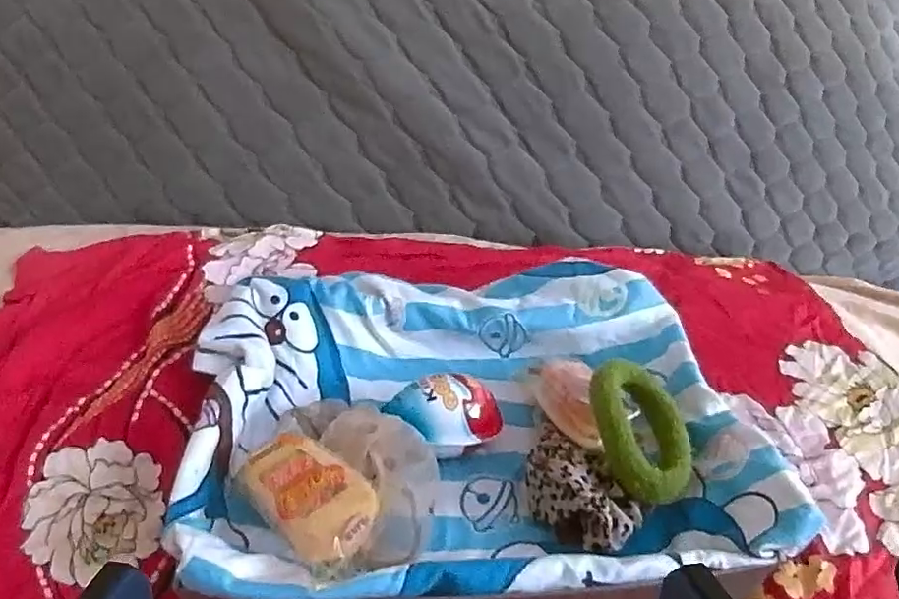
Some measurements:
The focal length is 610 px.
Prompt: Someone faces the lens and wants the yellow snack packet at pixel x=307, y=493. Starting from the red-white egg-shaped pack, which way should they reach, their left or right?
Response: Right

Prompt: For someone looking through this camera's viewfinder, is the yellow snack packet at pixel x=307, y=493 on their left or right?
Response: Left

